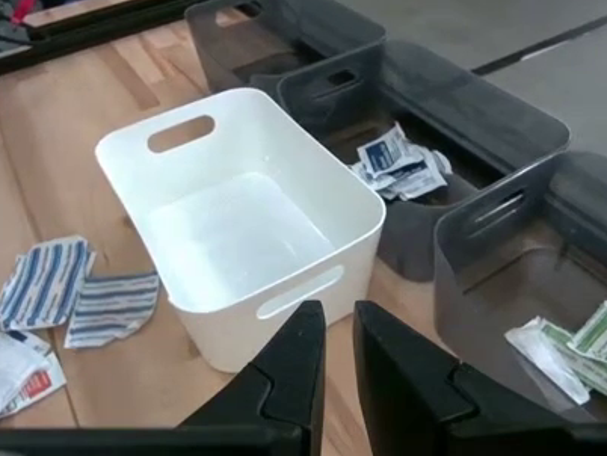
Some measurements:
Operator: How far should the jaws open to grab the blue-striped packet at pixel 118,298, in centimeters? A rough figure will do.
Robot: 6 cm
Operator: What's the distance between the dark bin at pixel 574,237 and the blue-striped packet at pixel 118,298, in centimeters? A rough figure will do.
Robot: 33 cm
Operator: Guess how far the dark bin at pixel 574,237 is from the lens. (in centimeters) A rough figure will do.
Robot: 35 cm
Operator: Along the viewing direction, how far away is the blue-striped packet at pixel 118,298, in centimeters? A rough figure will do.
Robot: 36 cm
